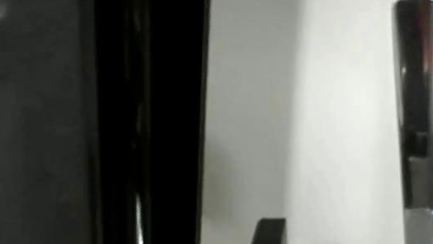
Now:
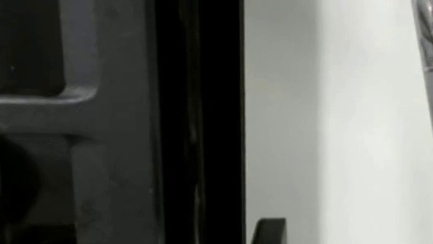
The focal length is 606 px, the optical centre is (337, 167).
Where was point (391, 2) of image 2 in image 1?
[377, 128]
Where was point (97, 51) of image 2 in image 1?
[34, 219]
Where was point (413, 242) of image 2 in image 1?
out of view
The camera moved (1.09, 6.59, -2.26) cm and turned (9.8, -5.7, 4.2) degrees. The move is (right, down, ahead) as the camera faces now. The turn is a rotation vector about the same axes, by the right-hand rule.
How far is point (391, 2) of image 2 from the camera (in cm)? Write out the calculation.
Same point in image 1: (377, 128)
Lens distortion: small
With the camera's turn undone = (377, 128) rotated by (-9.8, 5.7, -4.2) degrees = (439, 227)
Parallax in y = 227 - 2 = 225 px
Pixels from centre = 227 - 167 = 60 px
Depth = (focal length * move down - pixels from centre * move ahead) / parallax = (606 * 6.59 - 60 * (-2.26)) / 225 = (3993.54 - (-135.6)) / 225 = 4129.14 / 225 = 18.4 cm
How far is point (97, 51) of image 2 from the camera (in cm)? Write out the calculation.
Same point in image 1: (34, 219)
Lens distortion: small
With the camera's turn undone = (34, 219) rotated by (-9.8, 5.7, -4.2) degrees = (106, 341)
Parallax in y = 341 - 51 = 290 px
Pixels from centre = 341 - 167 = 174 px
Depth = (focal length * move down - pixels from centre * move ahead) / parallax = (606 * 6.59 - 174 * (-2.26)) / 290 = (3993.54 - (-393.24)) / 290 = 4386.78 / 290 = 15.1 cm
